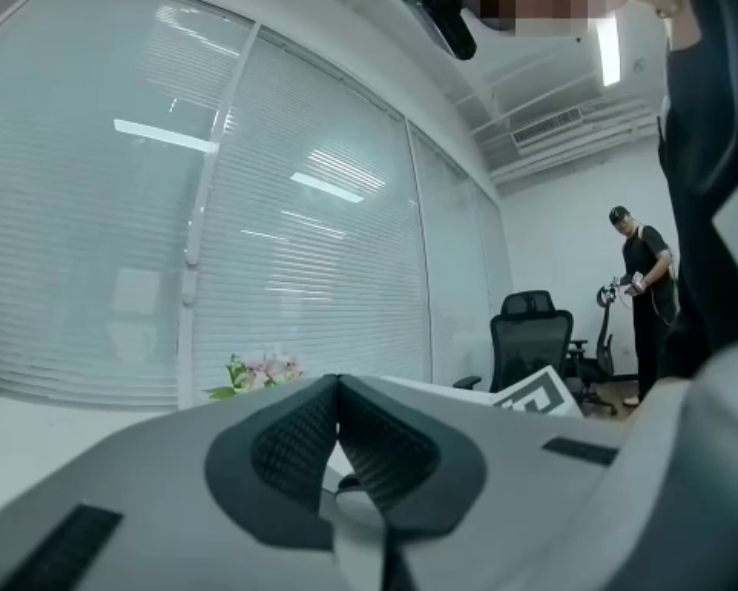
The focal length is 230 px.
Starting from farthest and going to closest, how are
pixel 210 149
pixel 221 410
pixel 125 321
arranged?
1. pixel 210 149
2. pixel 125 321
3. pixel 221 410

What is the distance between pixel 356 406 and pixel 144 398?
63.7 cm

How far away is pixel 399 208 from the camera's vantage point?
3.733ft

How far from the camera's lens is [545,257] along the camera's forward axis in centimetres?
250.1

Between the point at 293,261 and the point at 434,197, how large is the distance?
112.3 centimetres

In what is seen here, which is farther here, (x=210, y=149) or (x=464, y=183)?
(x=464, y=183)

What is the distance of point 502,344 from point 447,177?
1.253 metres

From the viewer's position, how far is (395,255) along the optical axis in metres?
1.070

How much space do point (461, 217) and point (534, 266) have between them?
5.179 ft

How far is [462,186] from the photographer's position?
1.843m

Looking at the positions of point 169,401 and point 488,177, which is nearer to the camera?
point 169,401

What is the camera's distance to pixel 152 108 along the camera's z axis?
1.164 ft

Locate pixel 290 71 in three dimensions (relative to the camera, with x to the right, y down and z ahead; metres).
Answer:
(-0.324, -1.012, 0.714)

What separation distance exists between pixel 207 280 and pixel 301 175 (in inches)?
19.54

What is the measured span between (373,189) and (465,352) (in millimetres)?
1177

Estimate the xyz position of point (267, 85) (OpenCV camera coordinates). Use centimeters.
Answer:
(-38.3, -83.8, 63.6)

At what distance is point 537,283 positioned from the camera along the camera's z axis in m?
2.527

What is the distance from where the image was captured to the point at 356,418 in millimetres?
94

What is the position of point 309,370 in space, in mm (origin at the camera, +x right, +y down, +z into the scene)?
(-188, 248, 728)

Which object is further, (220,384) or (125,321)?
(220,384)

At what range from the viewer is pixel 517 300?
52.86 inches

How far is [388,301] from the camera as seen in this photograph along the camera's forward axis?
1014mm

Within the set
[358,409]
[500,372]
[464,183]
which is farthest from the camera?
[464,183]
